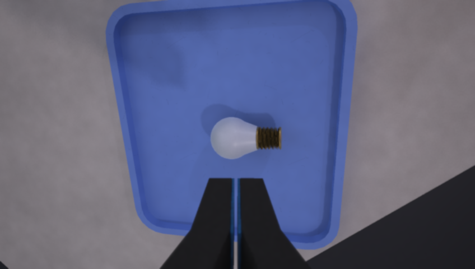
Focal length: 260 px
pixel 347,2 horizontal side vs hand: right
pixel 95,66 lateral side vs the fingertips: left
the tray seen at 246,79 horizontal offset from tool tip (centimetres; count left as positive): -0.7
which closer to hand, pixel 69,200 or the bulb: bulb
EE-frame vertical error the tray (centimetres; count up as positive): 3.3
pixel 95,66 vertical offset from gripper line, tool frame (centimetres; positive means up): 4.1
